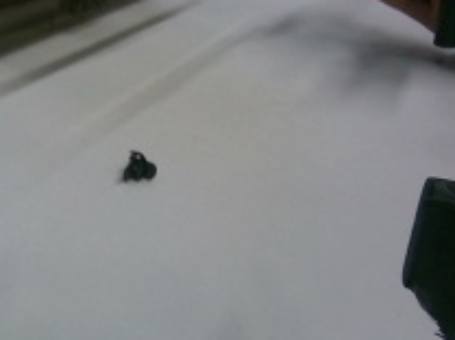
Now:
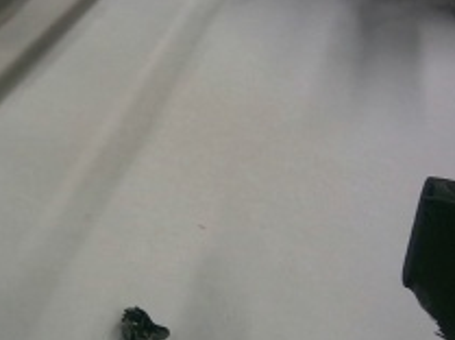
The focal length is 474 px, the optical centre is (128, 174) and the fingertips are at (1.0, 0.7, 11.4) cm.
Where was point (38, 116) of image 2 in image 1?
[96, 73]
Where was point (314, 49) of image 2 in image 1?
[315, 67]
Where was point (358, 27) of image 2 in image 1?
[355, 61]
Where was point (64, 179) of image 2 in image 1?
[105, 104]
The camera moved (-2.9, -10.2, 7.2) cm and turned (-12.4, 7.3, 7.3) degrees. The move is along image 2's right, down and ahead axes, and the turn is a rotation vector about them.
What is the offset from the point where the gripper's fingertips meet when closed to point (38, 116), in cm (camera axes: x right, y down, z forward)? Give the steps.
Same point in image 1: (96, 73)
Lens distortion: small
Corrected for the turn = (96, 73) rotated by (12.4, -7.3, -7.3) degrees = (9, -35)
Parallax in y = -35 - 116 = -151 px
Pixels from centre = -35 - 174 = -209 px
Depth = (focal length * move down - pixels from centre * move ahead) / parallax = (474 * (-10.2) - (-209) * 7.2) / (-151) = (-4834.8 - (-1504.8)) / (-151) = -3330 / (-151) = 22.1 cm
Right of the camera = (x - centre x) * depth / focal length = (38 - 128) * 22.1 / 474 = -4.2 cm
Down from the camera = (y - centre y) * depth / focal length = (116 - 174) * 22.1 / 474 = -2.7 cm
From the fingertips = (right, down, depth) - fingertips = (-4.2, -2.7, 22.1) - (1.0, 0.7, 11.4) = (-5.2, -3.4, 10.7) cm
Is that point where the fingertips would close? no
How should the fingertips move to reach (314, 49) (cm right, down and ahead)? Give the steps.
Same point in image 1: (315, 67)
Lens distortion: small
Corrected for the turn = (315, 67) rotated by (12.4, -7.3, -7.3) degrees = (238, -62)
Parallax in y = -62 - 49 = -111 px
Pixels from centre = -62 - 174 = -236 px
Depth = (focal length * move down - pixels from centre * move ahead) / parallax = (474 * (-10.2) - (-236) * 7.2) / (-111) = (-4834.8 - (-1699.2)) / (-111) = -3135.6 / (-111) = 28.2 cm
Right of the camera = (x - centre x) * depth / focal length = (314 - 128) * 28.2 / 474 = 11.1 cm
Down from the camera = (y - centre y) * depth / focal length = (49 - 174) * 28.2 / 474 = -7.4 cm
From the fingertips = (right, down, depth) - fingertips = (11.1, -7.4, 28.2) - (1.0, 0.7, 11.4) = (10.1, -8.1, 16.8) cm
Is that point where the fingertips would close? no
